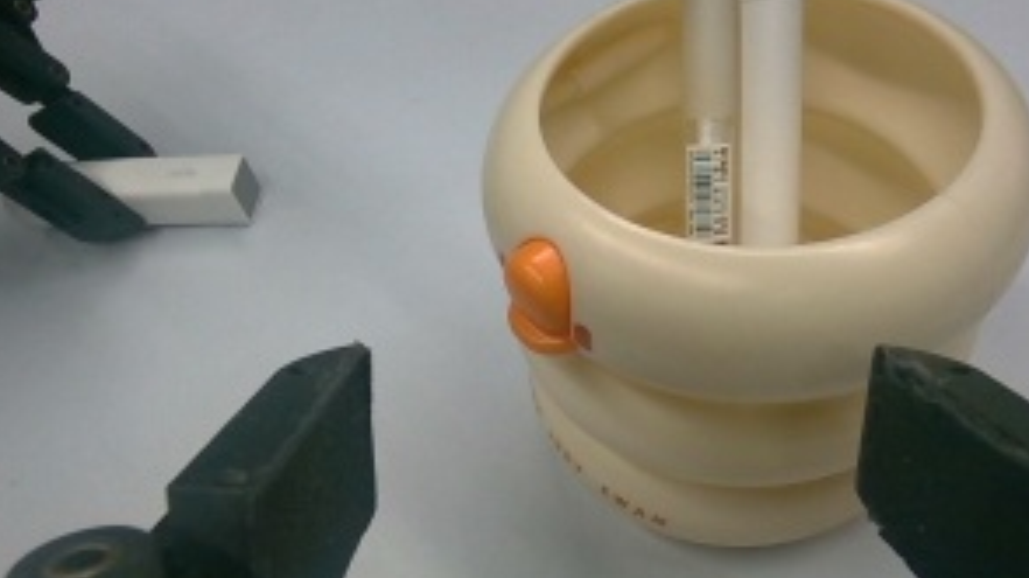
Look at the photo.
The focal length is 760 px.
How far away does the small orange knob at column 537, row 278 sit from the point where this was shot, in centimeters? 12.7
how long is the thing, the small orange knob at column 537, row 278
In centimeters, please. 2.0
